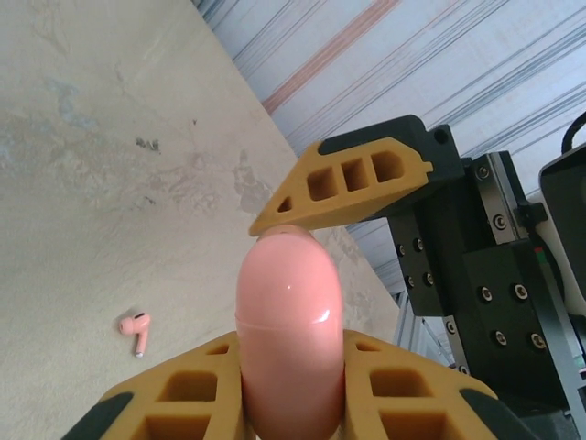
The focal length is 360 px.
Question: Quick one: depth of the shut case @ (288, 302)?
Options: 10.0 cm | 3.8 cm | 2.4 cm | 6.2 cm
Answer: 6.2 cm

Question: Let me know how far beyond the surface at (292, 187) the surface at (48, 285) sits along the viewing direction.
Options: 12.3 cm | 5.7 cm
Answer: 12.3 cm

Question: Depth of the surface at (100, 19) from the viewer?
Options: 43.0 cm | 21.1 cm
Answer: 43.0 cm

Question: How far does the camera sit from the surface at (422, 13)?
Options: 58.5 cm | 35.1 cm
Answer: 58.5 cm

